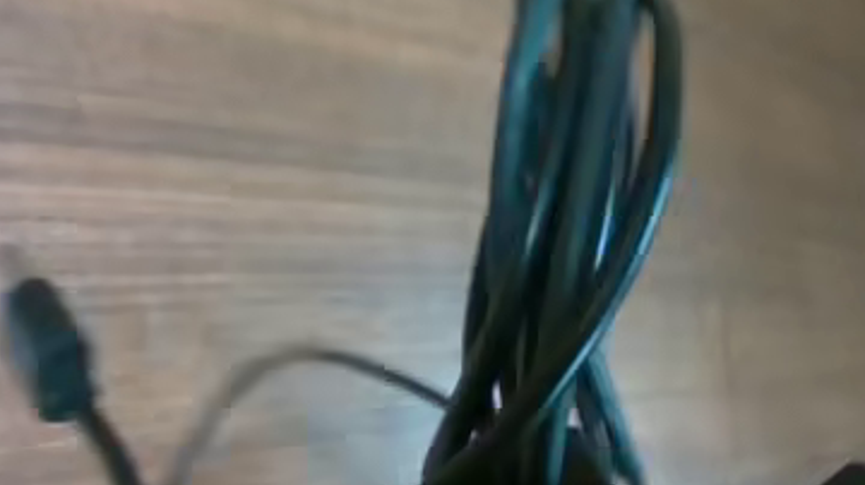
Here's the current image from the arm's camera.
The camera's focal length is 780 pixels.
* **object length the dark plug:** 43 millimetres.
